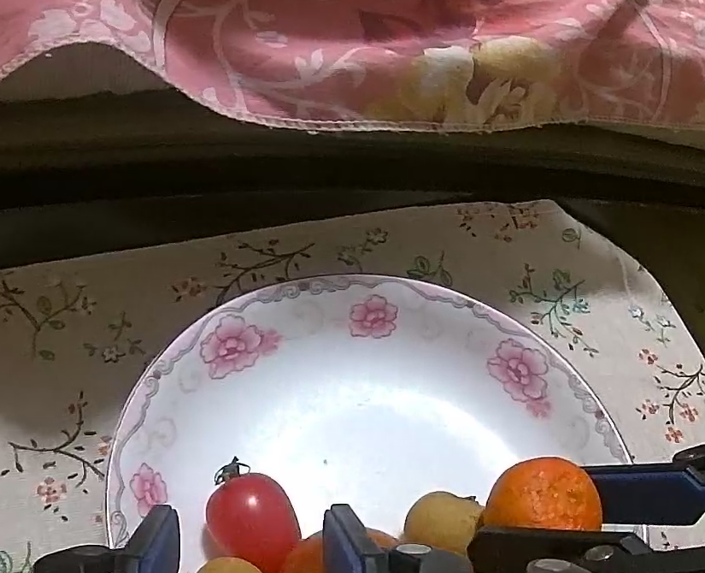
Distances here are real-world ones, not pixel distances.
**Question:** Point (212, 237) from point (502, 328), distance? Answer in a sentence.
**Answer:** That's roughly 122 mm.

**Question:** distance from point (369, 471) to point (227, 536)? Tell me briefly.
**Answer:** Somewhere around 64 mm.

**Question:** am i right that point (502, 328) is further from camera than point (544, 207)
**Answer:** no

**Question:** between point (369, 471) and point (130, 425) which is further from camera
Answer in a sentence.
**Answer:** The farther one is point (369, 471).

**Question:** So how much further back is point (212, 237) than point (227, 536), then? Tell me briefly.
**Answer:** Around 78 mm deeper.

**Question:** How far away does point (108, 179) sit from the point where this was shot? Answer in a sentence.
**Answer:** The depth is 236 mm.

